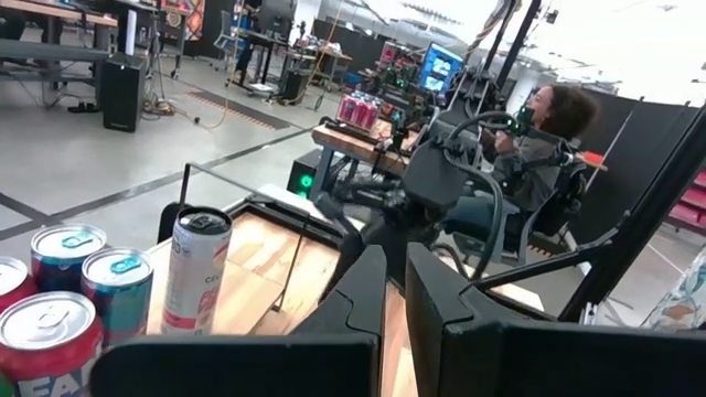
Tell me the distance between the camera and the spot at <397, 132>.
around 188 centimetres
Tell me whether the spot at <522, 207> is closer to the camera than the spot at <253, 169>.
yes
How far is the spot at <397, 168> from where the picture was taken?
around 177 centimetres
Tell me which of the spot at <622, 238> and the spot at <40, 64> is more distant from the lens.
the spot at <40, 64>
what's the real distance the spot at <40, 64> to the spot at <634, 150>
around 563 centimetres
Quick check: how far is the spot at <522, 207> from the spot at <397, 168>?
around 66 centimetres
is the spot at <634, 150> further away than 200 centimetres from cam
yes
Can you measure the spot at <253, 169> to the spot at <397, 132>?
around 189 centimetres
